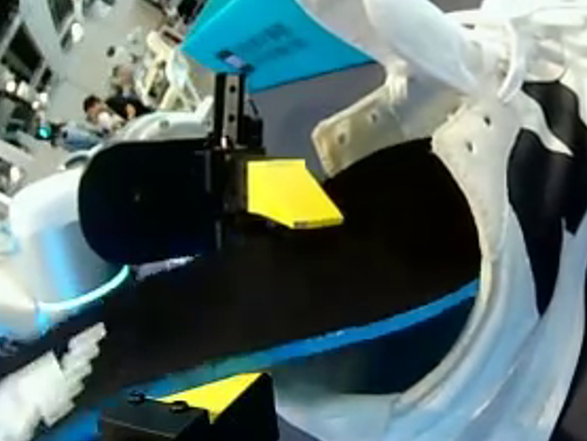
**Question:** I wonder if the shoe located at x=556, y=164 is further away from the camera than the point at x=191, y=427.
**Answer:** Yes.

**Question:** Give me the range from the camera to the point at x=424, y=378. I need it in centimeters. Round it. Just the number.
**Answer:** 14

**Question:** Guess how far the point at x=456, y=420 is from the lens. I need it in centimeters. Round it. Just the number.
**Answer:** 14

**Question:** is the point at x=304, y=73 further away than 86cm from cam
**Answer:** No.

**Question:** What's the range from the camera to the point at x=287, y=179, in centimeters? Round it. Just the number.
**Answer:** 18

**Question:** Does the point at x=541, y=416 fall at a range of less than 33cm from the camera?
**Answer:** Yes.

